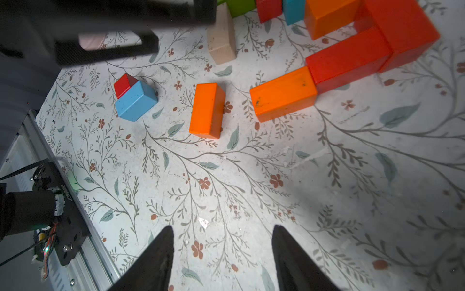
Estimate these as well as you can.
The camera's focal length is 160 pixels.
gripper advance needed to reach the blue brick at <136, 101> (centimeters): 17.8
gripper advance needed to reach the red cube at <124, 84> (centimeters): 20.2
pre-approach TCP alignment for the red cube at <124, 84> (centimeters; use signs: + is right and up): (-15.9, 5.0)
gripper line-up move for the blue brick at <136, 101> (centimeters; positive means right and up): (-13.3, 3.2)
